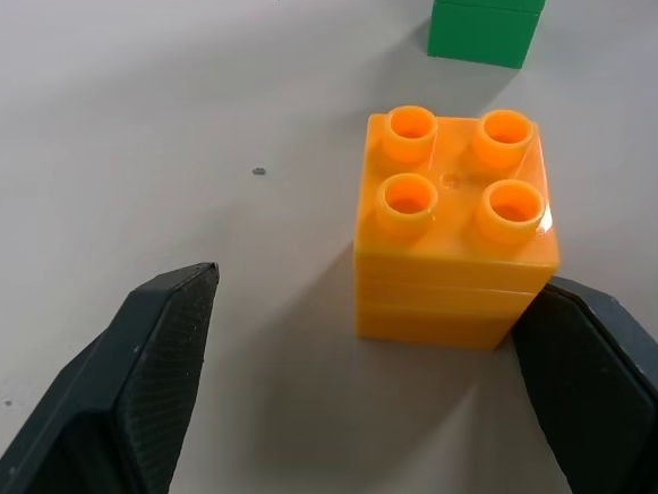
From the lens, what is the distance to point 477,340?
93 mm

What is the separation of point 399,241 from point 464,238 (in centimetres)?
1.1

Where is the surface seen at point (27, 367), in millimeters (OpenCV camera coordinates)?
(-73, 29, 106)

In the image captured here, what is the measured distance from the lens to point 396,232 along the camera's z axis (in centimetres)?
7.3

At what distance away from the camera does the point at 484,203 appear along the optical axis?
0.232 feet

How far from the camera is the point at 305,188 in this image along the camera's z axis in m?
0.127

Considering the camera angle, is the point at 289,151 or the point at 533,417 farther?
the point at 289,151

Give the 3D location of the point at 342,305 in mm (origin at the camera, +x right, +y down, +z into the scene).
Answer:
(3, 14, 107)

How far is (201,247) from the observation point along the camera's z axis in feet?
0.394

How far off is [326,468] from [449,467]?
2.4 cm

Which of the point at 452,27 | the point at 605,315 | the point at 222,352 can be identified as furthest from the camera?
the point at 452,27

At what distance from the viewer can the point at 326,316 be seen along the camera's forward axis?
106 millimetres

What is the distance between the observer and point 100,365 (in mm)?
60

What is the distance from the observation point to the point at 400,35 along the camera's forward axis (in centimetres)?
16.2

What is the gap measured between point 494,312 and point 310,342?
4.2cm

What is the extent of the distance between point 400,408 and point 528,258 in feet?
0.143

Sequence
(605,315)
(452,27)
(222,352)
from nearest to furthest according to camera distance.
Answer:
(605,315) < (222,352) < (452,27)

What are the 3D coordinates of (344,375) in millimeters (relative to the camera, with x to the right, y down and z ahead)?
(4, 28, 98)

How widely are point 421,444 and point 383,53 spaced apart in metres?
0.128

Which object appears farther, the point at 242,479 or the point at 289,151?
the point at 289,151

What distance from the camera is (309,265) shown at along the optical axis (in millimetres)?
113

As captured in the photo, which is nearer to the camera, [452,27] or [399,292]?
[399,292]

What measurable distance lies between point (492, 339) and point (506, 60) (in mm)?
99
